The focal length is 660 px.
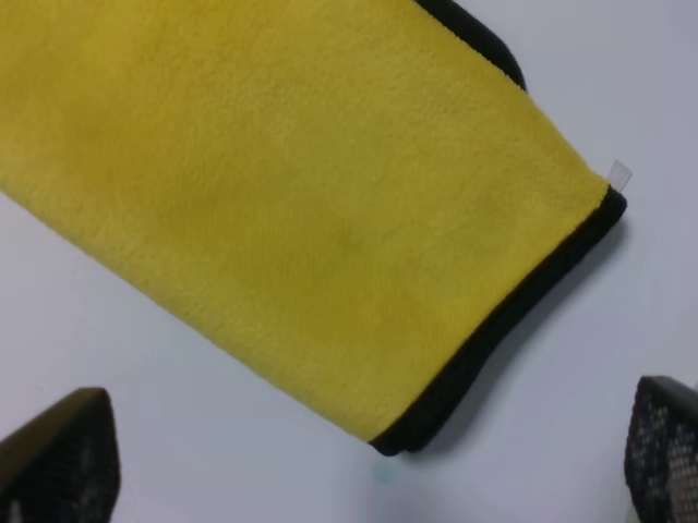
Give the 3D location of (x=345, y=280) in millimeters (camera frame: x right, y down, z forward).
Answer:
(-2, 6, 217)

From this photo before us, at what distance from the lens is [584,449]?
0.809 ft

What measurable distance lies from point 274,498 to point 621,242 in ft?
0.519

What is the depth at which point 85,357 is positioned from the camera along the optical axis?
0.812ft

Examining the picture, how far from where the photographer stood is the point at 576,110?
0.237 metres

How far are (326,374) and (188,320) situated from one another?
0.161ft

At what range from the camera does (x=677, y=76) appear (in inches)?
9.28

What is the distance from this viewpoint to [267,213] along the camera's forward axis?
21.5 centimetres

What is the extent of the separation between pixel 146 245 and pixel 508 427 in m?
0.144

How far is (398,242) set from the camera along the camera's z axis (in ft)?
0.720

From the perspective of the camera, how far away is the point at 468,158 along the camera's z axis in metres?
0.216

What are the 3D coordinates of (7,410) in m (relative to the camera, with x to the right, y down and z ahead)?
(-0.128, 0.055, 0.249)

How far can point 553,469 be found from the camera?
24.7 cm

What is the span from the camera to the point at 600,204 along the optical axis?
0.698 feet

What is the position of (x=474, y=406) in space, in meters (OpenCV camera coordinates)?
(0.046, 0.053, 0.246)

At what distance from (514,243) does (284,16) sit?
0.339 ft

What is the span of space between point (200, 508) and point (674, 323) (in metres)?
0.187

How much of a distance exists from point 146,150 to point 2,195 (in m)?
0.071
